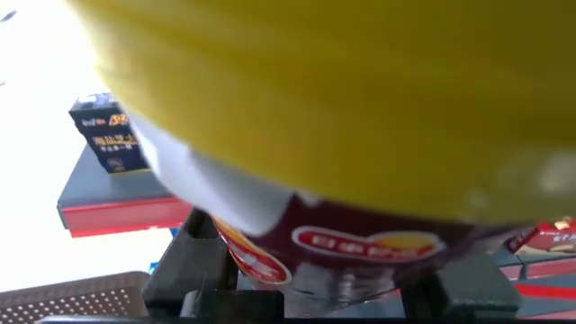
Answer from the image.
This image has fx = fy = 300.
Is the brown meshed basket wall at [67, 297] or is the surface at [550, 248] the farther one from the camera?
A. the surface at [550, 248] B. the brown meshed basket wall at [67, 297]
A
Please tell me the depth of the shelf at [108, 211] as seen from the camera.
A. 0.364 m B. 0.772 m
A
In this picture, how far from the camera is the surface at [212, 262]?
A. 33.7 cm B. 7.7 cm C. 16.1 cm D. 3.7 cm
B
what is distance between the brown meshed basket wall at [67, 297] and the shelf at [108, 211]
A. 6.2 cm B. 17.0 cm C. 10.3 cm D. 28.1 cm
C
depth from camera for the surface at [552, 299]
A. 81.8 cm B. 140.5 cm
A
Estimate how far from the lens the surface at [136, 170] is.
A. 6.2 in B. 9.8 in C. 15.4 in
C
